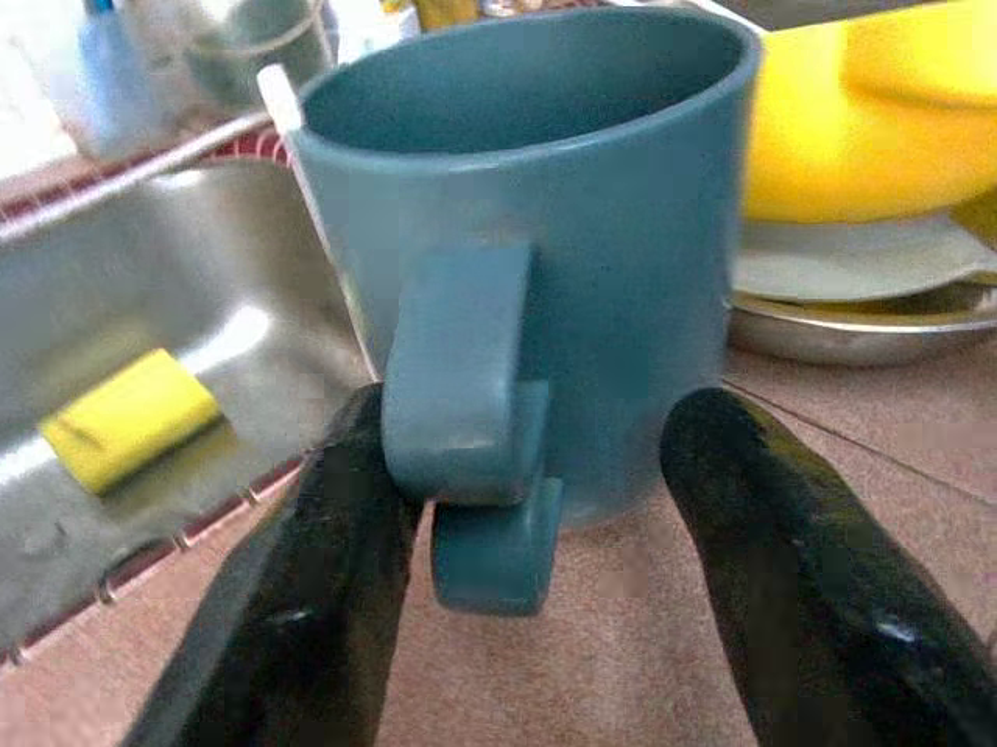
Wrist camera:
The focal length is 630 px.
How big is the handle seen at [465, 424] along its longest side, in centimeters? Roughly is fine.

Probably 5 cm.

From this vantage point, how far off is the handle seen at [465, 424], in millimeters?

The handle seen at [465, 424] sits about 70 mm away.

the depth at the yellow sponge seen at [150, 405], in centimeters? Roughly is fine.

Depth: 43 cm.

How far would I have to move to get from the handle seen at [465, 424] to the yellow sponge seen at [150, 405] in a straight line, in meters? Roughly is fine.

Somewhere around 0.43 m.

